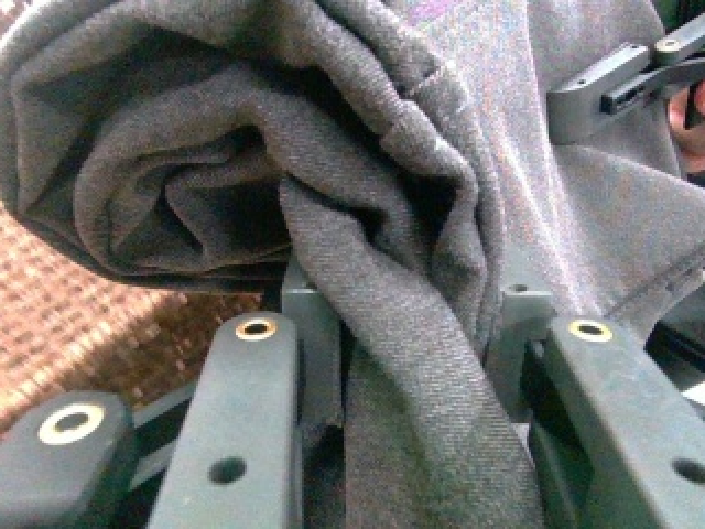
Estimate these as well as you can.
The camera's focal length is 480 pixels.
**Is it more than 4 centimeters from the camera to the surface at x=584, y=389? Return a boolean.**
true

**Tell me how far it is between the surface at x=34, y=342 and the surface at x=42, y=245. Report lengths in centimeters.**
7.4

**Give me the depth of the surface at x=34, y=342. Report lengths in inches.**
10.8

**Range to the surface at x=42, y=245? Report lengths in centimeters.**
31.6

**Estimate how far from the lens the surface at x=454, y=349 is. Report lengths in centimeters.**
7.3

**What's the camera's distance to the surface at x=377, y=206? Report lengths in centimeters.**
7.9

